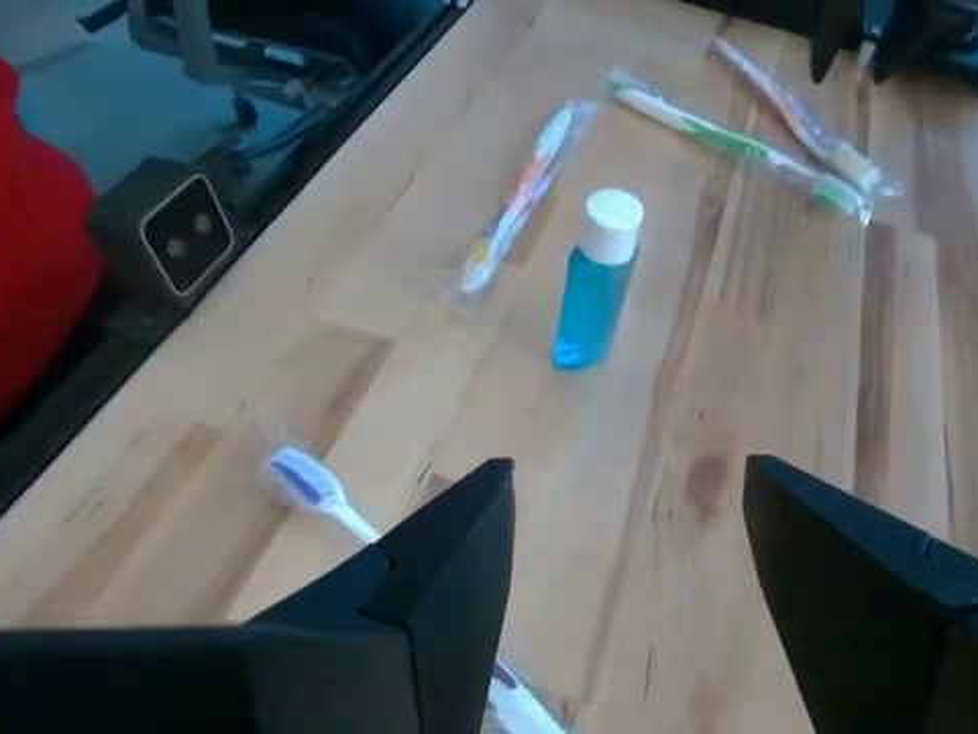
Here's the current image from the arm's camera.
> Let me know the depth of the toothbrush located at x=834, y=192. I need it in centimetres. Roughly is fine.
41 centimetres
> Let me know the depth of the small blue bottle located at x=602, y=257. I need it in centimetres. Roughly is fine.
26 centimetres
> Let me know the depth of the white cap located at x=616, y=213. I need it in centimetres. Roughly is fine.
25 centimetres
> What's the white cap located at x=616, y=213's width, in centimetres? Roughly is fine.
2 centimetres
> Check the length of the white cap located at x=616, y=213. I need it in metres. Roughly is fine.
0.03 metres
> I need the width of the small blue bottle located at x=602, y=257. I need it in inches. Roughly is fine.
1 inch
